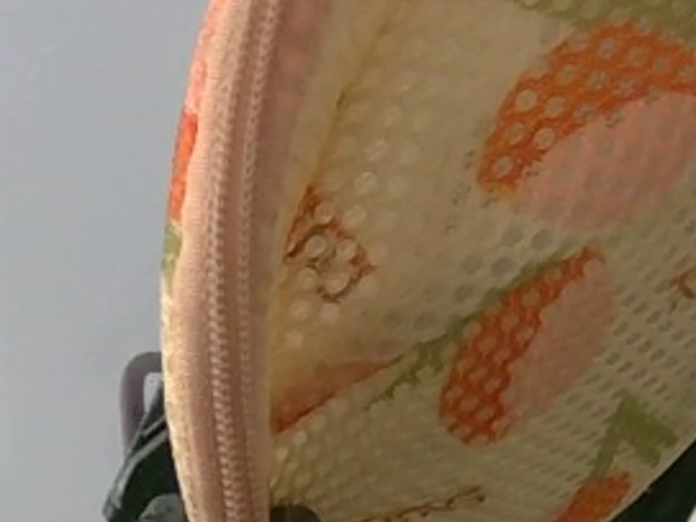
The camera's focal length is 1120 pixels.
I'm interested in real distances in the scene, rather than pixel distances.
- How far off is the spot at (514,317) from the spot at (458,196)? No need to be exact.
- It's about 2 centimeters.
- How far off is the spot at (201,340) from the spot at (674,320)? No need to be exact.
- It's about 8 centimeters.
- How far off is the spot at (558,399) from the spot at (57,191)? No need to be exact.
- It's about 61 centimeters.
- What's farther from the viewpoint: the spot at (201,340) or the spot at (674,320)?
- The spot at (674,320) is the farther one.
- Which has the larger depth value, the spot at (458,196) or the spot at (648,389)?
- The spot at (648,389) is the farther one.
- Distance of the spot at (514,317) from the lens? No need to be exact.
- Roughly 15 centimeters from the viewpoint.
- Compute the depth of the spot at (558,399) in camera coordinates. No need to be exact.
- The camera is 16 centimeters from the spot at (558,399).
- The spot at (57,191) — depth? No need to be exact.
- The depth is 72 centimeters.
